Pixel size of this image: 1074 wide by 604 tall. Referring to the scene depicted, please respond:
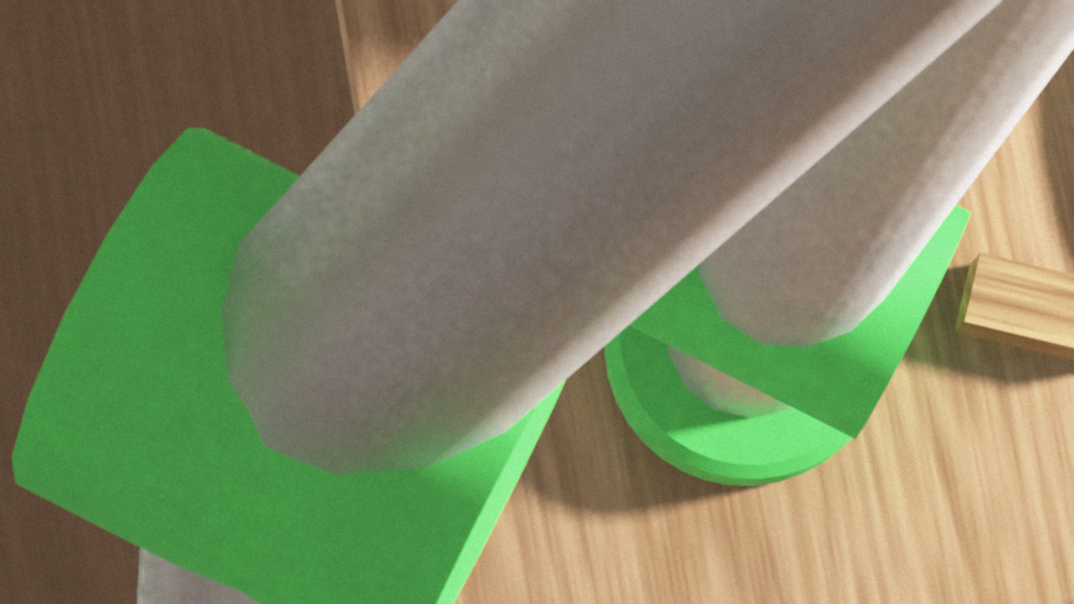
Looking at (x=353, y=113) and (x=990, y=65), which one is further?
(x=353, y=113)

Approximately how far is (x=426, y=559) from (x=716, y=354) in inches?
13.61

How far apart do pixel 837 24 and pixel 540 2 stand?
4.8 centimetres

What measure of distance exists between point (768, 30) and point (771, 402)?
570 millimetres

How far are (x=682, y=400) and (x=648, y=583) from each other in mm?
66

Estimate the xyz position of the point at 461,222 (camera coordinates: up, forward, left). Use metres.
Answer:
(0.011, 0.472, 0.011)

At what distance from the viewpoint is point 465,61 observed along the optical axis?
463mm

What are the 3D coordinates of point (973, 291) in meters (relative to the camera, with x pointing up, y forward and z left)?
(0.003, 1.039, -0.137)

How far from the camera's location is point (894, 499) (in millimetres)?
1055

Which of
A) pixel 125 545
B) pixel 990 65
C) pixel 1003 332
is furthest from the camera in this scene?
pixel 125 545

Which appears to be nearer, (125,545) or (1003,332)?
(1003,332)

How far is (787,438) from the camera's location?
1.023 meters

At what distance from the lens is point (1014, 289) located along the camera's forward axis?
1039mm

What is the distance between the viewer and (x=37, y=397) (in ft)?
1.751

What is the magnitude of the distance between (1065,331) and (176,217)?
55.0 cm

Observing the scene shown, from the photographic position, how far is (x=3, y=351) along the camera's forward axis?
5.720ft

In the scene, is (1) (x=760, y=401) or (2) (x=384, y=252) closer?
(2) (x=384, y=252)

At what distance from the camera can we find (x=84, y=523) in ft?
5.679

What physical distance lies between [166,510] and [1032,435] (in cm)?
56.3

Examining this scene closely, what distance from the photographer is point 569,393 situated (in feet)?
3.477

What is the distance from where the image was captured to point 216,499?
0.533 meters

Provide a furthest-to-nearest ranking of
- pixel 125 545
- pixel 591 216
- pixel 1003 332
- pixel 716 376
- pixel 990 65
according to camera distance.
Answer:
pixel 125 545 > pixel 1003 332 > pixel 716 376 > pixel 990 65 > pixel 591 216

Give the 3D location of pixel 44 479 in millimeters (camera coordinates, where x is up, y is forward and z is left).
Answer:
(-29, 547, 81)
